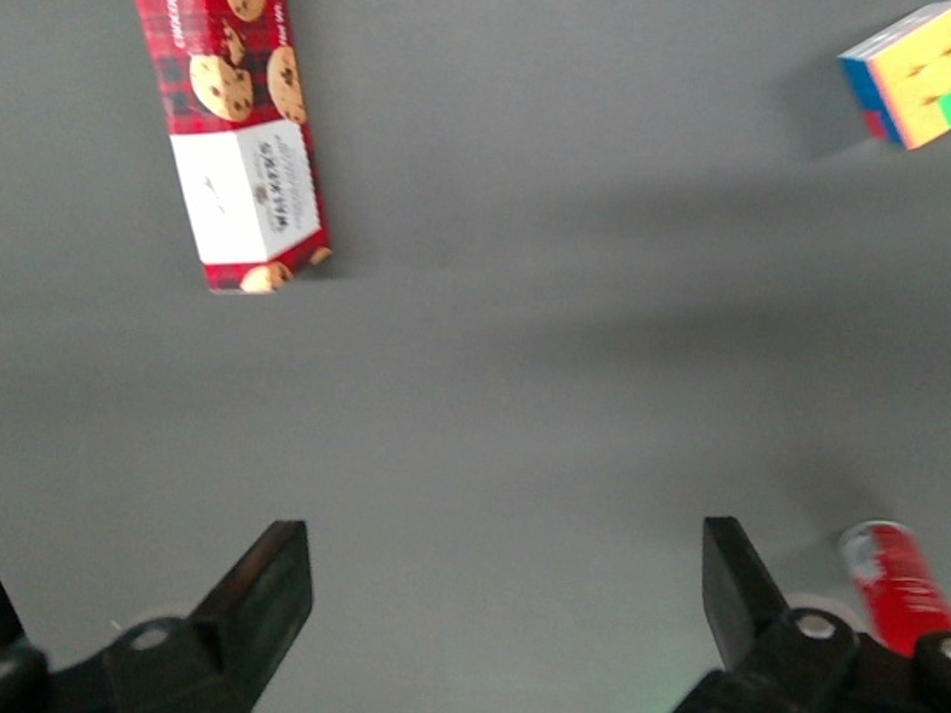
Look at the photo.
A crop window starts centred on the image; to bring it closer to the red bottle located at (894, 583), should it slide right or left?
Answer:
right
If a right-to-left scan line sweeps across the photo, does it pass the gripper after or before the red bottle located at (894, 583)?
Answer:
after
